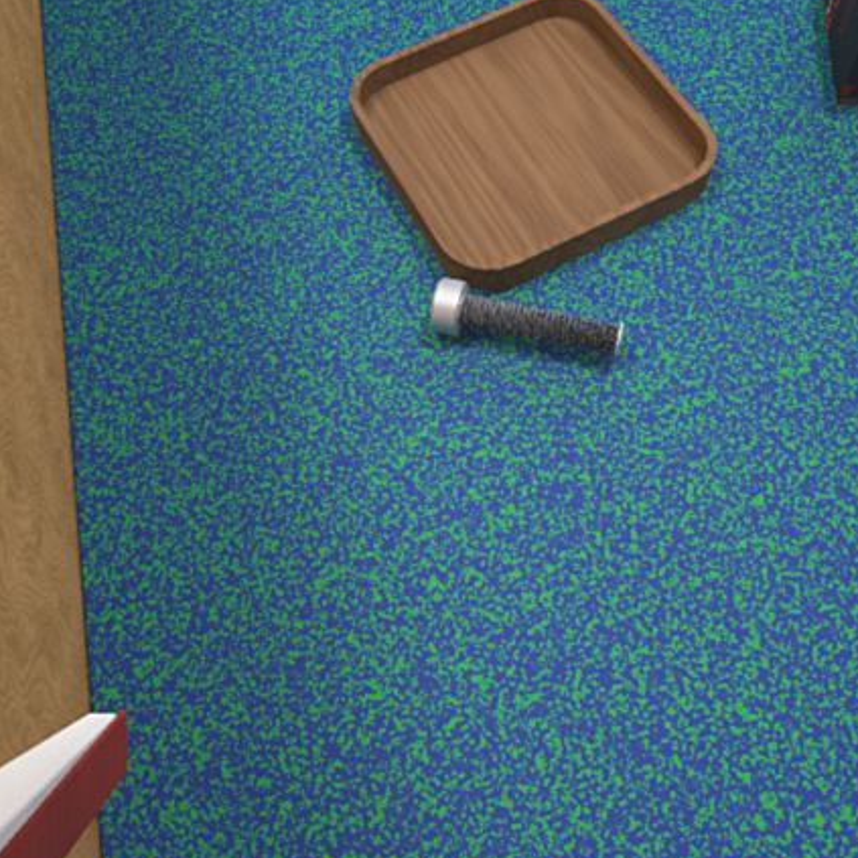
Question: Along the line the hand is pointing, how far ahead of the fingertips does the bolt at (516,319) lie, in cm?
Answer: 31.2 centimeters

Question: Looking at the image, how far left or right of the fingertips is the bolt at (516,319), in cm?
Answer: Right 2.5 centimeters

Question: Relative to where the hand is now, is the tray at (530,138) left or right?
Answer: Right

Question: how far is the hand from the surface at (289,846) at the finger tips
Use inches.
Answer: 10.5 inches

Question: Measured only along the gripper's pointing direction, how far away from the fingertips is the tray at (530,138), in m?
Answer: 0.384 meters

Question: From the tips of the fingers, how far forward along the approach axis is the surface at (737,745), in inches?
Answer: 9.1 inches

